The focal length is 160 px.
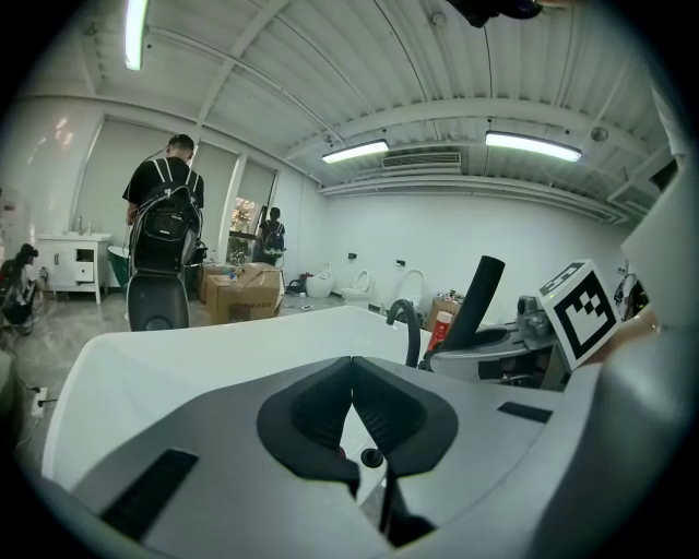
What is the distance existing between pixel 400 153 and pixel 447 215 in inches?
70.31

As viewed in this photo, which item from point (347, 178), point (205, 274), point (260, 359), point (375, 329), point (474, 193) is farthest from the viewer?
point (347, 178)

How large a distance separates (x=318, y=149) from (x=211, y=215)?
3.025m

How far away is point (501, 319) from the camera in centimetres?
271.7

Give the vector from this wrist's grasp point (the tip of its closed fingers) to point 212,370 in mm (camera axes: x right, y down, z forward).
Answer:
(-699, 410, 485)

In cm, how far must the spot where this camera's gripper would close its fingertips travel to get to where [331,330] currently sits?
122.7

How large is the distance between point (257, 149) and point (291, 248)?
2928 mm

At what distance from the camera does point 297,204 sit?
4.665 meters

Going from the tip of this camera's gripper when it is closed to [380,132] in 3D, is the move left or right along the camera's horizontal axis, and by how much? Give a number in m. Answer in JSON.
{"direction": "right", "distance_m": 0.521}

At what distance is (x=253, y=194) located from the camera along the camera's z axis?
3727mm

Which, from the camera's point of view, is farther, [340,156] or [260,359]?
[340,156]

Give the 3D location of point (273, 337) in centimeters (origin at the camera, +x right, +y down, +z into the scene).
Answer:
(-46.0, 35.5, 86.2)

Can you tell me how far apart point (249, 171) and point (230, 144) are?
2.775 feet

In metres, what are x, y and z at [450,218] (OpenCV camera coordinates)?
(2.254, -1.340, 3.412)

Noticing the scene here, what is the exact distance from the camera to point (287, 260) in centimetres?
476.7

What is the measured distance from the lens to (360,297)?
156.12 inches

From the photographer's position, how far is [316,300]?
169.72 inches

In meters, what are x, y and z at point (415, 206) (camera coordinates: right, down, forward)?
(1.575, -1.771, 3.877)

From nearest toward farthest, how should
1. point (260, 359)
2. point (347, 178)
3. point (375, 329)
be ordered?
point (260, 359), point (375, 329), point (347, 178)

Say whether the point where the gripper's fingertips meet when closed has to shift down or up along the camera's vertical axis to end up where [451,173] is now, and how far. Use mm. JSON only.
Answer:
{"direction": "up", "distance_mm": 2225}

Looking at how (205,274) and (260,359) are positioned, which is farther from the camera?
(205,274)

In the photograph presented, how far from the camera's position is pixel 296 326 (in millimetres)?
994

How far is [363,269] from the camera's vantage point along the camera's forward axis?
4680 mm

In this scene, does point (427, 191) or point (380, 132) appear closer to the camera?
point (380, 132)

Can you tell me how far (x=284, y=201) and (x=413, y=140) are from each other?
3639 mm

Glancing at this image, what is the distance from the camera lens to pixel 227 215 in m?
3.213

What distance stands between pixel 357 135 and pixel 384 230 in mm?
2398
